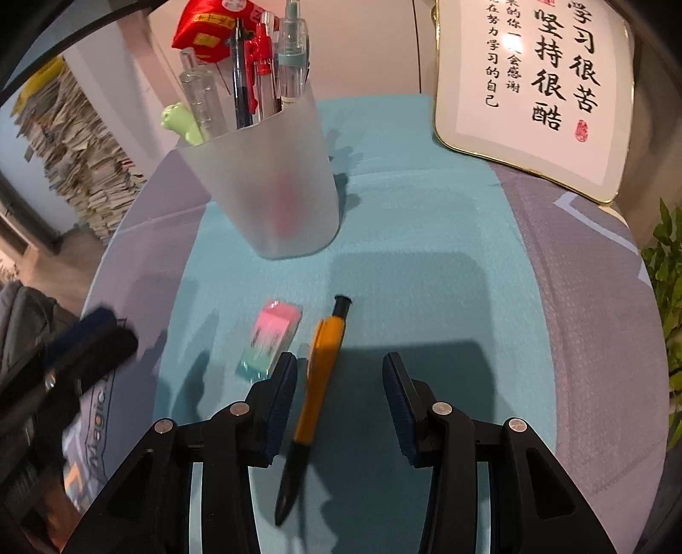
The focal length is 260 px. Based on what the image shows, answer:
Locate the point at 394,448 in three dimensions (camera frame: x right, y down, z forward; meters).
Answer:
(0.027, 0.075, 0.108)

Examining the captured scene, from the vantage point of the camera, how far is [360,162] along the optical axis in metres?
0.200

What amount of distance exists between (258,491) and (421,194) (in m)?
0.215

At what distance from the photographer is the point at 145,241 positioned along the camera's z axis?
21.5cm

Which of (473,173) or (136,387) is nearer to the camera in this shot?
(136,387)

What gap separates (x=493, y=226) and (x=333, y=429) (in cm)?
15.8

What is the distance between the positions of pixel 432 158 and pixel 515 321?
0.145 meters

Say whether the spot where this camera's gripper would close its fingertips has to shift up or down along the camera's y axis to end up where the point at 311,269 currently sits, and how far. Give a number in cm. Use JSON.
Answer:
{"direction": "up", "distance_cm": 5.0}

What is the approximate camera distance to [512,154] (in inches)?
6.42

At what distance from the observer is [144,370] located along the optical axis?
5.92 inches

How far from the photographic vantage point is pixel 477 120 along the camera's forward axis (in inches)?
6.34

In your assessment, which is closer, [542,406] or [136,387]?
[542,406]

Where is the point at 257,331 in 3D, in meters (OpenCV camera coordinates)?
(-0.045, 0.022, 0.138)

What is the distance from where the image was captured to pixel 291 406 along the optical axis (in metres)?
0.126

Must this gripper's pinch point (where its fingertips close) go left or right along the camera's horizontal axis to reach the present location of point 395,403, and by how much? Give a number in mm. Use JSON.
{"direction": "right", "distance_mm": 20}

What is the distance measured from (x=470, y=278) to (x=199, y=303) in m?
0.177

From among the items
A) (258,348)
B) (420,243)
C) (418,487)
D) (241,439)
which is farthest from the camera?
(420,243)

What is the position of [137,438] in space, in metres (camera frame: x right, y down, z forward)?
(-0.147, 0.108, 0.126)

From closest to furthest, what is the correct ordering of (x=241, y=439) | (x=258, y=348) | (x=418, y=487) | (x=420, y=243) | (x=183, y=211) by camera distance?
1. (x=241, y=439)
2. (x=418, y=487)
3. (x=258, y=348)
4. (x=420, y=243)
5. (x=183, y=211)

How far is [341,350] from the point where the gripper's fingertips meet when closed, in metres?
0.008

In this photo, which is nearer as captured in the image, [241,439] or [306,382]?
[241,439]

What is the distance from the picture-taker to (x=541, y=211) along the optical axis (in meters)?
0.148

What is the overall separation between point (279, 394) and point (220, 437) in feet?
0.094

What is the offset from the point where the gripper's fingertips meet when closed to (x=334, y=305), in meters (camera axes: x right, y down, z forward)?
(-0.003, -0.029, 0.013)

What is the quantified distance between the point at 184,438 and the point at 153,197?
314mm

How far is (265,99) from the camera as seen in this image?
0.331 feet

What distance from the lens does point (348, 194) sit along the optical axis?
18.5 cm
